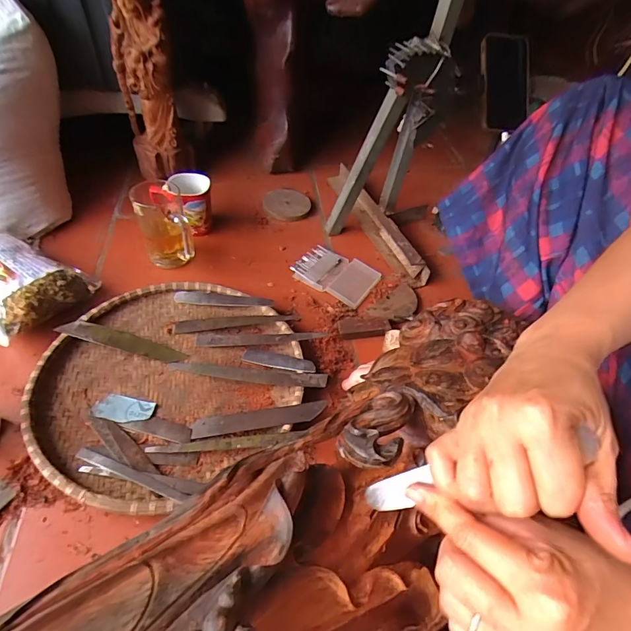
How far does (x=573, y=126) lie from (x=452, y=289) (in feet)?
1.12

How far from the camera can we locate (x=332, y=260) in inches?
29.22

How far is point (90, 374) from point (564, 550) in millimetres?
552

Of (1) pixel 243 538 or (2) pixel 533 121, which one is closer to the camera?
(1) pixel 243 538

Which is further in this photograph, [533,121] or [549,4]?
[549,4]

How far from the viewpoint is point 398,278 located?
720mm

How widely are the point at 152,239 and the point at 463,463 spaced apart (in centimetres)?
60.2

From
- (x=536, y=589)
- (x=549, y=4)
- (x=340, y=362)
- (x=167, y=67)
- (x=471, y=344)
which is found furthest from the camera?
(x=167, y=67)

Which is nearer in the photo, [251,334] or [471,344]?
[471,344]

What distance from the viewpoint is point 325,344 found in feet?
2.02

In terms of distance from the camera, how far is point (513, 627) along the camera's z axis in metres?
0.18

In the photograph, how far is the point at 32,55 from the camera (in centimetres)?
69.0

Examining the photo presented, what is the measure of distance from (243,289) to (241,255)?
0.314 feet

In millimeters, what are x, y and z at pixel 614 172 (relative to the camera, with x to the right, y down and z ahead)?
(284, -136, 382)

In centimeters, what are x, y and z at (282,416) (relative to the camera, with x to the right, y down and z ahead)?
(-4.1, 12.7, 50.3)

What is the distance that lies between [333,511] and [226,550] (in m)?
0.07

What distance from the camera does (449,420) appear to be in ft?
0.90

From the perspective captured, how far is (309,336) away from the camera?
23.07 inches

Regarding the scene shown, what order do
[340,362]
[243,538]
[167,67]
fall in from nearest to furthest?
[243,538] < [340,362] < [167,67]

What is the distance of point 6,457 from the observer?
1.540 ft

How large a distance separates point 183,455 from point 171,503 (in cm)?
6.5

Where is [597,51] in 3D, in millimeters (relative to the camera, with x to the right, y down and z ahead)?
(622, -584, 887)

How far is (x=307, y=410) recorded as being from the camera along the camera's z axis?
50.4cm
